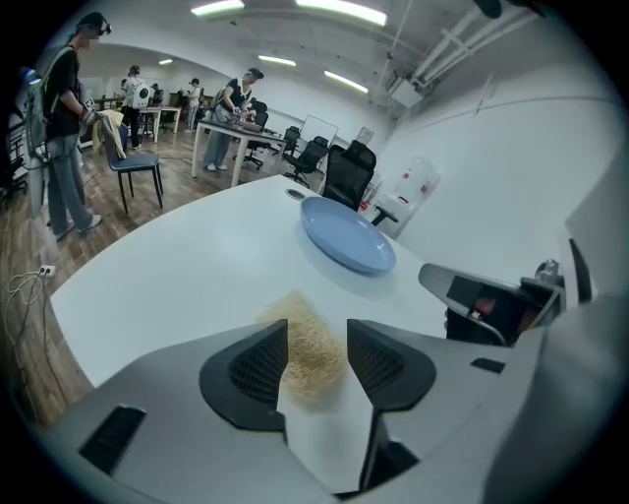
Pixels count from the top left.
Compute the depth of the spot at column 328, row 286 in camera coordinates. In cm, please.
20.5 cm
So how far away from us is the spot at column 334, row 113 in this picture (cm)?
361.4 cm
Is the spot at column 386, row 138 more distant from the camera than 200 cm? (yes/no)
Yes
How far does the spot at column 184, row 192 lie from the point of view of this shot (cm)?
124.3 cm
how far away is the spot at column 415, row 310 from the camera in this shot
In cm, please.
25.6 cm
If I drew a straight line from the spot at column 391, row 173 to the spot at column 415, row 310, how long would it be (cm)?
270.4 cm
